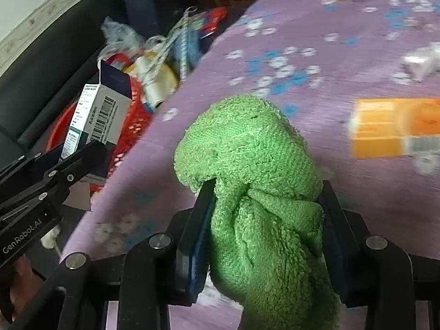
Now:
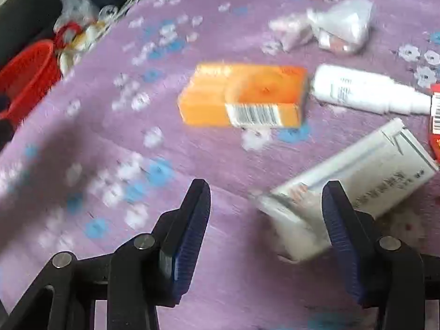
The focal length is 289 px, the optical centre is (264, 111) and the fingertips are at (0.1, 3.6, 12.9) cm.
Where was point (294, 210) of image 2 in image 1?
out of view
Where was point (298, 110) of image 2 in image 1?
out of view
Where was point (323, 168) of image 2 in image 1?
out of view
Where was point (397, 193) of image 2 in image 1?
out of view
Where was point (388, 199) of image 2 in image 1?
out of view
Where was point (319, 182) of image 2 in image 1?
out of view
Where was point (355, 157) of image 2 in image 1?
out of view
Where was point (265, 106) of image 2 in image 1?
[435, 136]
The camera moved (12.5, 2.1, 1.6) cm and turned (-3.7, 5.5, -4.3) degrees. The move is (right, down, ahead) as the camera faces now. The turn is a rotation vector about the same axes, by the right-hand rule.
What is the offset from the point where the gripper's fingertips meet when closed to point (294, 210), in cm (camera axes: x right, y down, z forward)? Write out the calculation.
Same point in image 1: out of view, so can't triangulate
Depth by eye ≈ 16.6 cm
Right of the camera ≈ 1.8 cm
Down from the camera ≈ 6.0 cm
From the fingertips = (right, down, depth) - fingertips = (1.8, 6.0, 16.6) - (0.1, 3.6, 12.9) = (1.7, 2.4, 3.7) cm
Would the fingertips close on that exact spot? no
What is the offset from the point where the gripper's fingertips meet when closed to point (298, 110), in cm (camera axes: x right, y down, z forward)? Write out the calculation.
Same point in image 1: out of view, so can't triangulate
Depth by eye ≈ 21.4 cm
Right of the camera = (x - centre x) · depth / focal length = (298 - 264) · 21.4 / 289 = 2.5 cm
Down from the camera = (y - centre y) · depth / focal length = (110 - 111) · 21.4 / 289 = -0.1 cm
From the fingertips = (right, down, depth) - fingertips = (2.5, -0.1, 21.4) - (0.1, 3.6, 12.9) = (2.4, -3.7, 8.5) cm
Would the fingertips close on that exact spot? no
